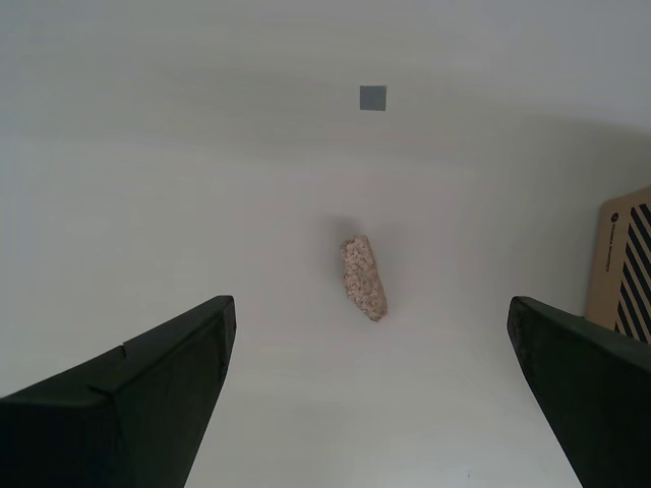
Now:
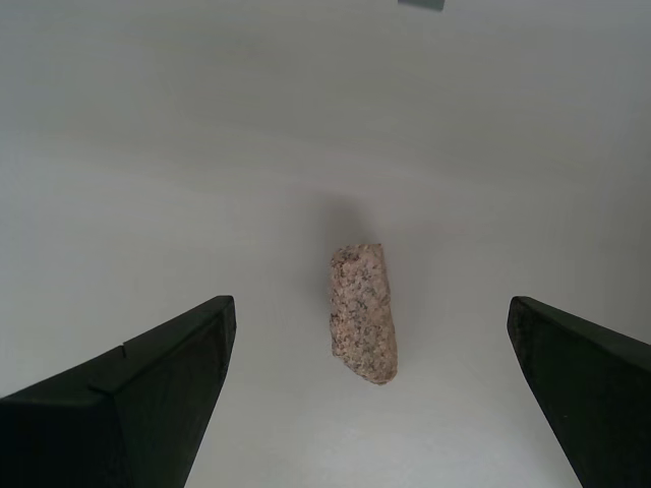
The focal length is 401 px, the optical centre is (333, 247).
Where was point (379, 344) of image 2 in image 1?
[373, 291]
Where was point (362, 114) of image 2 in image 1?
[348, 168]
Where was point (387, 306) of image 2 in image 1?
[374, 269]
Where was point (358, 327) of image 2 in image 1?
[359, 280]
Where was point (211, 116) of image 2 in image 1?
[265, 180]
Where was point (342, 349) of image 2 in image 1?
[351, 291]
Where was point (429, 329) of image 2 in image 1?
[405, 287]
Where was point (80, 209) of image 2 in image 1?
[197, 239]
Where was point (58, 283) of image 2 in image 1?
[186, 282]
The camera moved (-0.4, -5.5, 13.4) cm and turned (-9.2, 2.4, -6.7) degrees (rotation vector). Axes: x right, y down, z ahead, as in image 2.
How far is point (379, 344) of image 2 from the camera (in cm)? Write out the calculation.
In image 1: (373, 291)
Lens distortion: small
With the camera's turn undone = (373, 291) rotated by (9.2, -2.4, 6.7) degrees = (354, 230)
Shift in y = 230 - 344 = -114 px
Pixels from centre = 230 - 247 = -17 px
Depth = (focal length × move down - pixels from centre × move ahead) / shift = (401 × (-5.5) - (-17) × 13.4) / (-114) = (-2205.5 - (-227.8)) / (-114) = -1977.7 / (-114) = 17.3 cm
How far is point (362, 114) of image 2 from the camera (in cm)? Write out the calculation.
In image 1: (348, 168)
Lens distortion: small
With the camera's turn undone = (348, 168) rotated by (9.2, -2.4, 6.7) degrees = (345, 100)
Shift in x = 345 - 362 = -17 px
Pixels from centre = 345 - 333 = 12 px
Depth = (focal length × move right - pixels from centre × move ahead) / shift = (401 × (-0.4) - 12 × 13.4) / (-17) = (-160.4 - 160.8) / (-17) = -321.2 / (-17) = 18.9 cm
